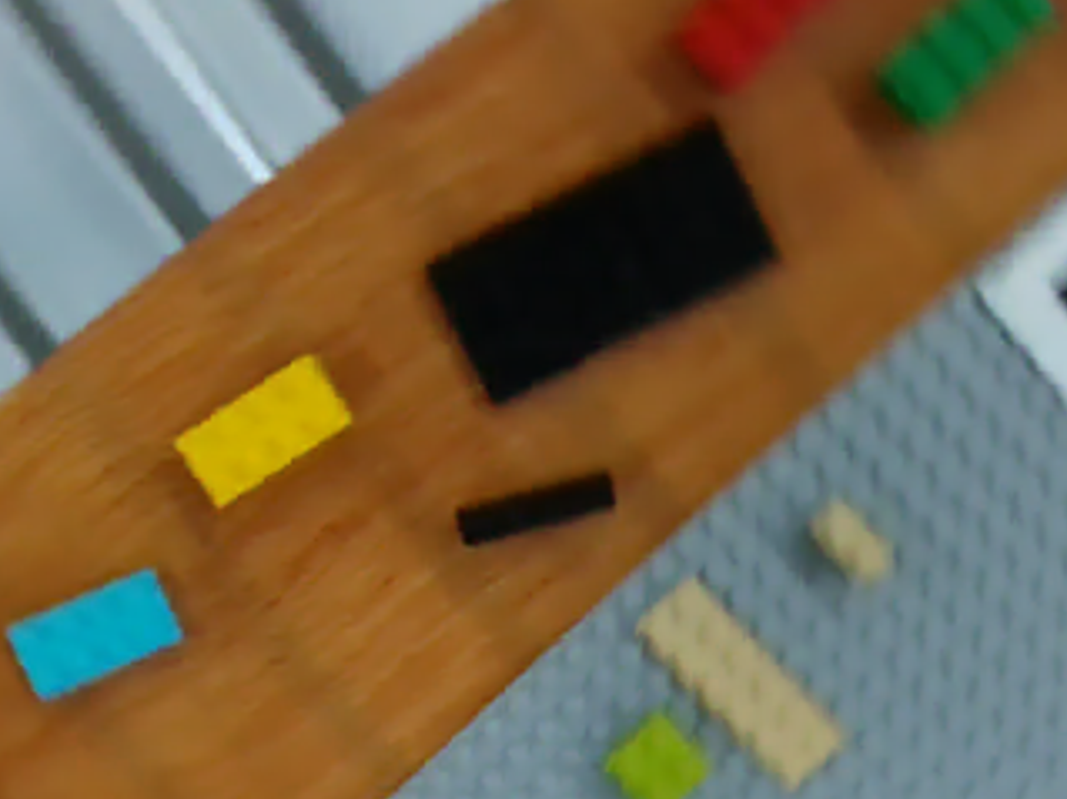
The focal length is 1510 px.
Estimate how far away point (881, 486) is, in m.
0.307
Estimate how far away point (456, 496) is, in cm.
31.1
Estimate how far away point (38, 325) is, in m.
0.308
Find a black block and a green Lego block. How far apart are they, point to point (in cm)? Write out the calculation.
Black block: at (637, 242), depth ≈ 29.7 cm
Green Lego block: at (660, 767), depth ≈ 30.8 cm
Offset in the image plane ≈ 10.5 cm
Depth offset = 30.8 - 29.7 = 1.1 cm
Straight-line distance = sqrt(offset in the image plane^2 + depth offset^2) = sqrt(10.5^2 + 1.1^2) = 10.6 cm
